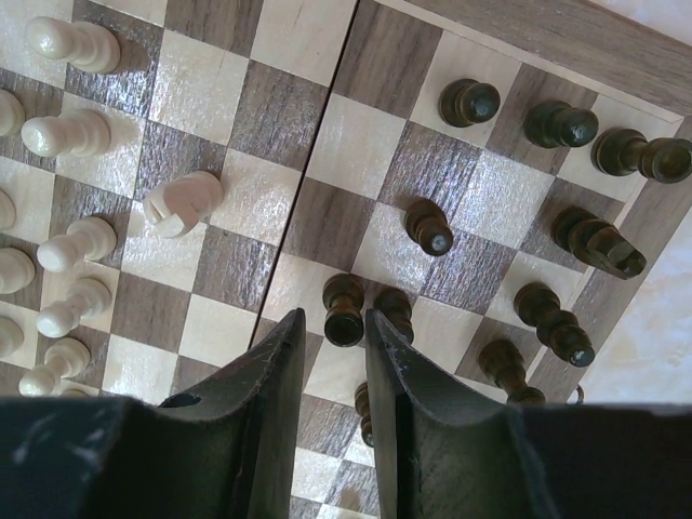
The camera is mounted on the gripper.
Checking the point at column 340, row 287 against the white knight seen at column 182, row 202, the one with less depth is the white knight seen at column 182, row 202.
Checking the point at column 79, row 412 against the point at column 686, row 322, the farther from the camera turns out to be the point at column 686, row 322.
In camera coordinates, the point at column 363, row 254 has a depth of 166mm.
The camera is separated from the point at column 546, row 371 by 186mm.
